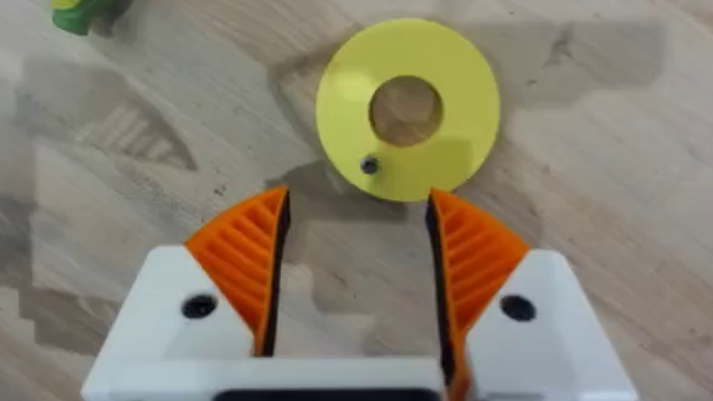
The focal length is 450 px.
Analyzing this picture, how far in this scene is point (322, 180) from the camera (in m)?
0.246

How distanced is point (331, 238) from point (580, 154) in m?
0.137

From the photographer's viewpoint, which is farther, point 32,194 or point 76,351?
point 76,351

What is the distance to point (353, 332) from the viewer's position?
267 millimetres

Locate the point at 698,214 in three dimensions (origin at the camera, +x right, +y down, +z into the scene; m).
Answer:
(0.174, 0.007, 0.235)

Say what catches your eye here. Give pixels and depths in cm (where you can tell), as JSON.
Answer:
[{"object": "yellow ring-shaped disc", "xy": [406, 108]}, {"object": "small dark screw", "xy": [369, 166], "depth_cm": 22.7}]

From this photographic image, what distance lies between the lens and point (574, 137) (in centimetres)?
23.1

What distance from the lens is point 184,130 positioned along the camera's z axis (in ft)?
0.806

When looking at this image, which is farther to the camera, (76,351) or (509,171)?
(76,351)

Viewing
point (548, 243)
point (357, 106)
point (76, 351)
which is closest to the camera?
point (357, 106)

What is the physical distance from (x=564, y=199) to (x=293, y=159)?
0.144 m

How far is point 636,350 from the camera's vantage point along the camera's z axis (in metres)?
0.256

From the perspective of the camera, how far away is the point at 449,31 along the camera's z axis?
0.685ft

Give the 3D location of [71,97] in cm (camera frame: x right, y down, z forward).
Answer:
(-15.8, -5.7, 24.6)

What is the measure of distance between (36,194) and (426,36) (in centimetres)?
23.8

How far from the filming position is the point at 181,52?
0.236 metres

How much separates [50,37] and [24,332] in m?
0.185

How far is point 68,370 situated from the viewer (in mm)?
291
